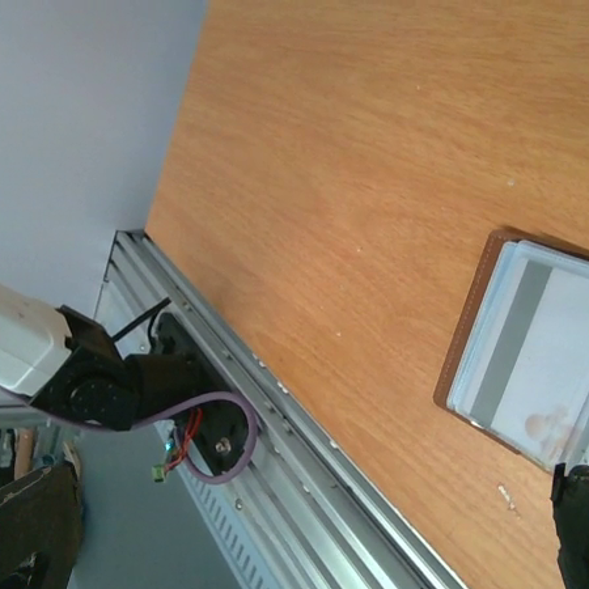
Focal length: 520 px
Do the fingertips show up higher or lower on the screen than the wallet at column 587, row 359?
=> lower
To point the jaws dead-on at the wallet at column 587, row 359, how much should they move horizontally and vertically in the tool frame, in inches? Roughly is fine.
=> 5 in right and 2 in down
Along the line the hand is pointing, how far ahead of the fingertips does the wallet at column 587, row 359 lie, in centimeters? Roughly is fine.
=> about 12 cm
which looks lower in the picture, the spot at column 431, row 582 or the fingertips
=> the spot at column 431, row 582
